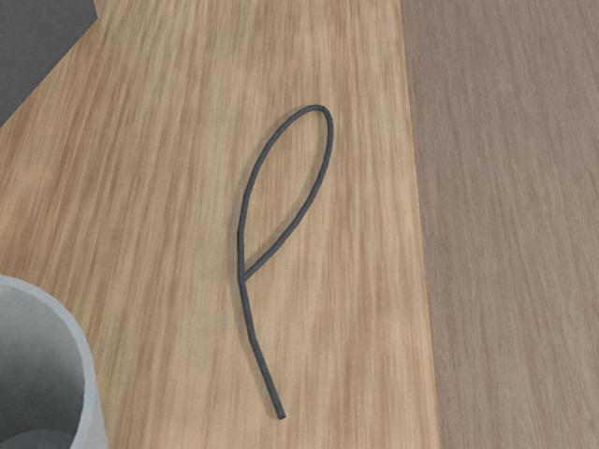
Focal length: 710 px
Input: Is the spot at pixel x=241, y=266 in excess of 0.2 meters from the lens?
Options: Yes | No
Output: Yes
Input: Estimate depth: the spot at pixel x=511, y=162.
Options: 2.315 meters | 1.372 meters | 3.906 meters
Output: 1.372 meters
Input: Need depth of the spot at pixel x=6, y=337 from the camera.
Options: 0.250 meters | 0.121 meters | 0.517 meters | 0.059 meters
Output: 0.250 meters
